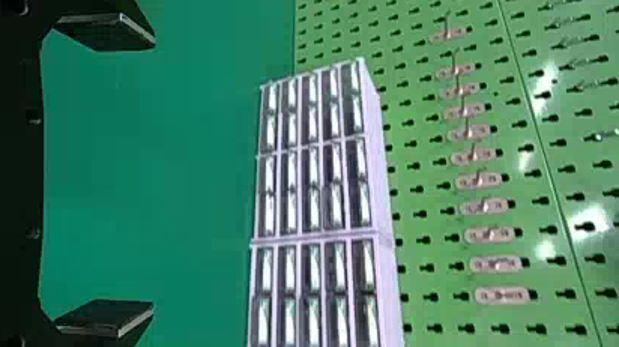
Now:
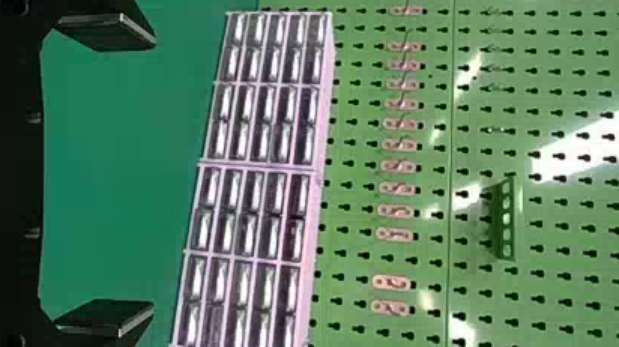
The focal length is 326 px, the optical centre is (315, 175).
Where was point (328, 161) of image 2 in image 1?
[395, 216]
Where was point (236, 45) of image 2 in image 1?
[272, 115]
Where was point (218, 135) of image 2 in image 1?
[266, 211]
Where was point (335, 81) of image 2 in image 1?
[385, 127]
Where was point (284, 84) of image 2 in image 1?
[326, 142]
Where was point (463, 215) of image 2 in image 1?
[597, 256]
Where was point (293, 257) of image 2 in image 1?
[370, 345]
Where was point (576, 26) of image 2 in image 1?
out of view
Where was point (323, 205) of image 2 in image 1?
[400, 269]
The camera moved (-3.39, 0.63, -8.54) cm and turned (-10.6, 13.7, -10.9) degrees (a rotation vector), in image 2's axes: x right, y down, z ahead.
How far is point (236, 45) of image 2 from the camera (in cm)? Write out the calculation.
In image 1: (272, 115)
Lens distortion: small
Without the rotation = (272, 115) rotated by (10.6, -13.7, 10.9) degrees = (204, 28)
Parallax in x = 204 - 236 = -32 px
Pixels from centre = 204 - 315 = -111 px
Depth = (focal length * move right - pixels from centre * move ahead) / parallax = (326 * (-3.39) - (-111) * (-8.54)) / (-32) = (-1105.14 - 947.94) / (-32) = -2053.08 / (-32) = 64.2 cm
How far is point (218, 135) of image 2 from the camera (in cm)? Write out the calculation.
In image 1: (266, 211)
Lens distortion: small
Without the rotation = (266, 211) rotated by (10.6, -13.7, 10.9) degrees = (181, 133)
Parallax in x = 181 - 218 = -37 px
Pixels from centre = 181 - 315 = -134 px
Depth = (focal length * move right - pixels from centre * move ahead) / parallax = (326 * (-3.39) - (-134) * (-8.54)) / (-37) = (-1105.14 - 1144.36) / (-37) = -2249.5 / (-37) = 60.8 cm
